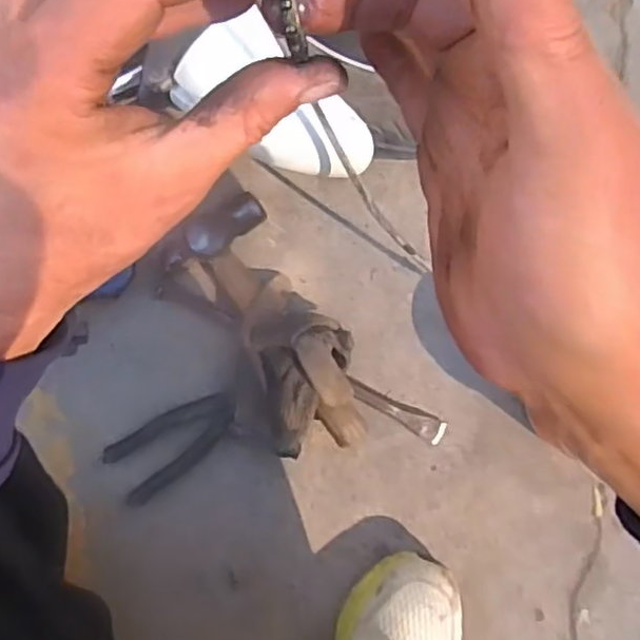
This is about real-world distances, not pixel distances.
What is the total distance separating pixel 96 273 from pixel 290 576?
550 mm

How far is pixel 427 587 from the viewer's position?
0.655m

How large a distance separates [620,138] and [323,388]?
1.642 ft

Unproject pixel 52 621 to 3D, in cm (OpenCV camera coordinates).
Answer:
(-15.0, 16.3, 40.2)

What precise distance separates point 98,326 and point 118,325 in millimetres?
19

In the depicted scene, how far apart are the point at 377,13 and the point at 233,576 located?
1.981 ft

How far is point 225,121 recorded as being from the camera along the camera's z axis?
0.190 metres

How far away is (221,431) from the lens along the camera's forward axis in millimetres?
672

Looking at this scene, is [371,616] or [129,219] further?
[371,616]

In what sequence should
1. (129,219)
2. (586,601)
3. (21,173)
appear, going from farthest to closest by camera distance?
1. (586,601)
2. (129,219)
3. (21,173)

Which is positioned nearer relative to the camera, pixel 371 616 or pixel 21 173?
pixel 21 173

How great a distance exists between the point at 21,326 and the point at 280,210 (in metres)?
0.482

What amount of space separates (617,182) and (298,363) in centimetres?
48.3

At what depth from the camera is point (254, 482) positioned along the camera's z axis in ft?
2.237

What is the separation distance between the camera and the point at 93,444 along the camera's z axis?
677mm

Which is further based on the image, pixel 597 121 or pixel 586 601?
pixel 586 601

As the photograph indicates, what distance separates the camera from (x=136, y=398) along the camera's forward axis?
68.5 centimetres

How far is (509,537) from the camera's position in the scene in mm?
722

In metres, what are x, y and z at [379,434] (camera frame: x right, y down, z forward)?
(0.053, 0.105, 0.701)

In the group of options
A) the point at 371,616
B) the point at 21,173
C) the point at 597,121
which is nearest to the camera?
the point at 597,121

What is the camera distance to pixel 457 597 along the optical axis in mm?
673

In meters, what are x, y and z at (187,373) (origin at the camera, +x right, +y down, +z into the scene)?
(-0.134, 0.049, 0.689)

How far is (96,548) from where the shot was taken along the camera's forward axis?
0.667 metres
